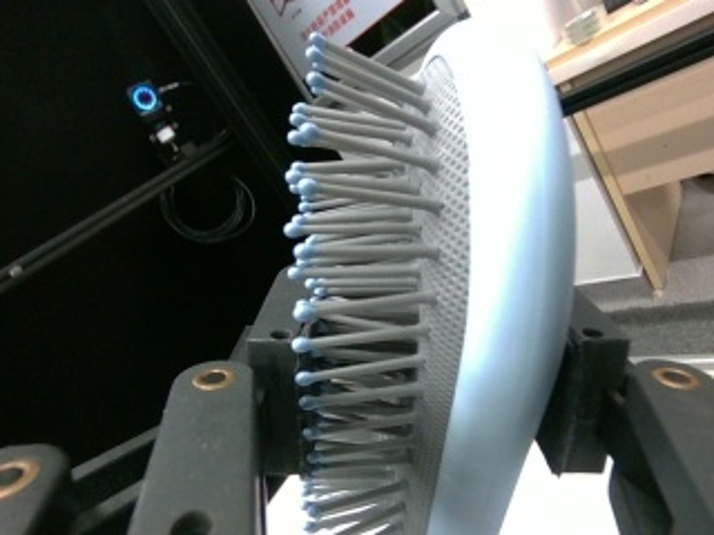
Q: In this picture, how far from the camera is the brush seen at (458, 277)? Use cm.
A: 7.3 centimeters.
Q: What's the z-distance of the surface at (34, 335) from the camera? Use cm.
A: 111.1 centimeters.
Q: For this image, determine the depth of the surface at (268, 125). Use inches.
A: 54.6 inches.
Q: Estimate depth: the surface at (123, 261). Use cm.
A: 126.1 centimeters.
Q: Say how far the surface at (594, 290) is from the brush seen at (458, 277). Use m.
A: 1.547 meters.
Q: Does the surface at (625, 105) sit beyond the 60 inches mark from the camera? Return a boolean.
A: False
